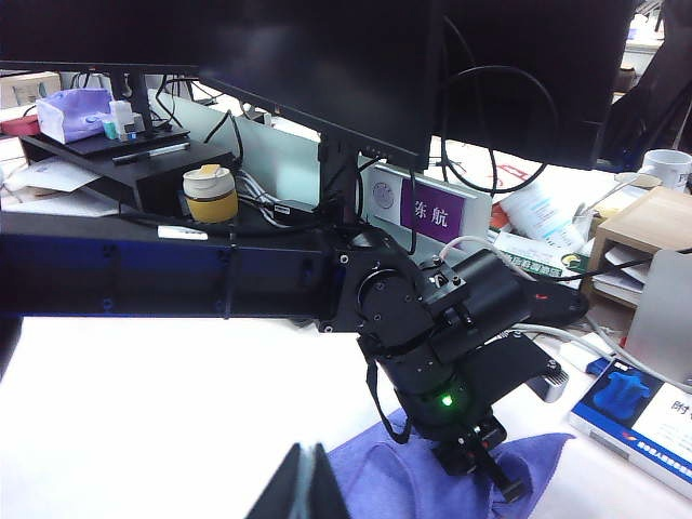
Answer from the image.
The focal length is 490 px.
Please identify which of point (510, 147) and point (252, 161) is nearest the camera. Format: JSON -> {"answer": "point (510, 147)"}
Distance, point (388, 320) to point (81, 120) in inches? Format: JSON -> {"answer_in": 34.7}
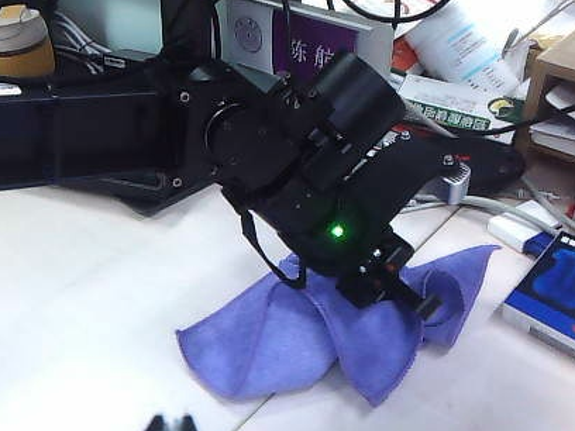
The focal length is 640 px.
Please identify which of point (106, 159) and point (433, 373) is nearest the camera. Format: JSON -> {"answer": "point (106, 159)"}
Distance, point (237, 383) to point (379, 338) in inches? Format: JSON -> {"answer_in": 4.3}
